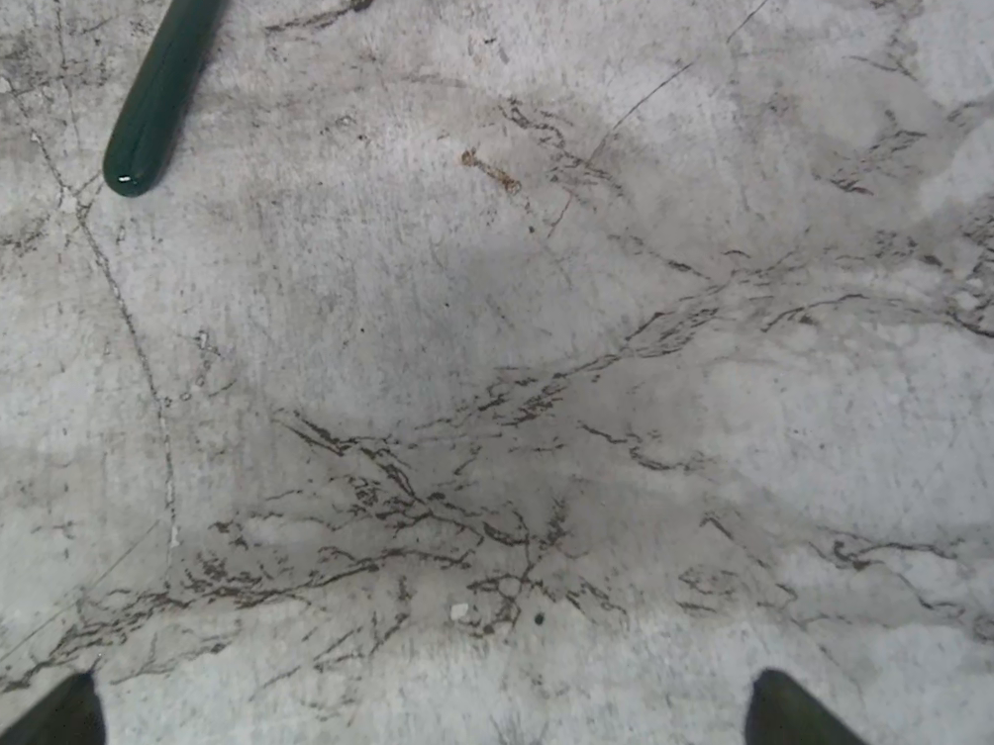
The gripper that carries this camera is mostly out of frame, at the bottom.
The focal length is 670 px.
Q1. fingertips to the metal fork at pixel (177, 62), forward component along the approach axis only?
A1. 140 millimeters

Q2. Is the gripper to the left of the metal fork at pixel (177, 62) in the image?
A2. no

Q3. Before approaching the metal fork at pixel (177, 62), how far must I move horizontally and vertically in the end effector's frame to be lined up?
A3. 73 millimeters to the left, 69 millimeters up

